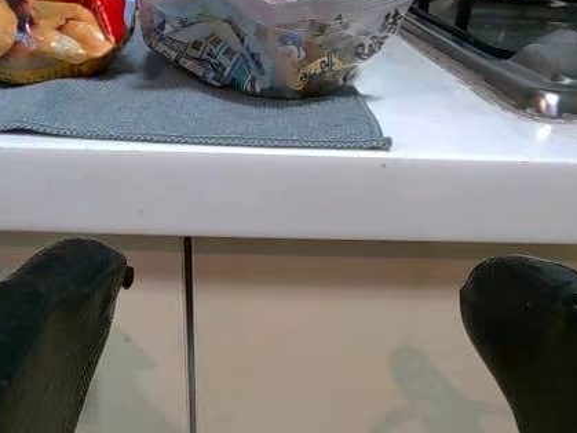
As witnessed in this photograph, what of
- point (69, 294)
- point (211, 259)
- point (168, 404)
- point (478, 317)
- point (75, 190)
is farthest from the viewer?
point (168, 404)

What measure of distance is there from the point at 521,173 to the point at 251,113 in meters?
0.103

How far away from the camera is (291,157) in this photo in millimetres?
197

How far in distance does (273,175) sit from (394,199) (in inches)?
1.79

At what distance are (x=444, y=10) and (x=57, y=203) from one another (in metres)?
0.377

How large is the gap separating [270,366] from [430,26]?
0.953 feet

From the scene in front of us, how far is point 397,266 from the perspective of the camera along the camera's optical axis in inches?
9.39

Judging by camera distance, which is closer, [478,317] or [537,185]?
[478,317]

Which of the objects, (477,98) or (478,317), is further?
(477,98)

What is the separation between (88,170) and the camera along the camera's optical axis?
194 mm

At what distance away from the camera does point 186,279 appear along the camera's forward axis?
242 millimetres

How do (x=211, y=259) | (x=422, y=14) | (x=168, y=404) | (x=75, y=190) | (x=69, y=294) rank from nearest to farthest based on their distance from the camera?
(x=69, y=294), (x=75, y=190), (x=211, y=259), (x=168, y=404), (x=422, y=14)

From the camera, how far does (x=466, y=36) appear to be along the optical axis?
36.8 centimetres

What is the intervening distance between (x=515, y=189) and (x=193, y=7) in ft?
0.455

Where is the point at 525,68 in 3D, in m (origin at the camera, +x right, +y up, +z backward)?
(0.117, 0.074, -0.285)

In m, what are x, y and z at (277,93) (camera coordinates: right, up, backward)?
(-0.005, 0.052, -0.235)

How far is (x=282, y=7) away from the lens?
207mm

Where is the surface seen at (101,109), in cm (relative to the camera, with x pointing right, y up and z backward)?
(-7.4, 4.2, -21.6)

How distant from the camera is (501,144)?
217 mm

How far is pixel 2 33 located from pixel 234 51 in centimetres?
9.7

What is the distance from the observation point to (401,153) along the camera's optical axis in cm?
20.2

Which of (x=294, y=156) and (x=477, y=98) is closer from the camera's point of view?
(x=294, y=156)

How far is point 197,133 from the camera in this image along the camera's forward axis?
0.202 meters
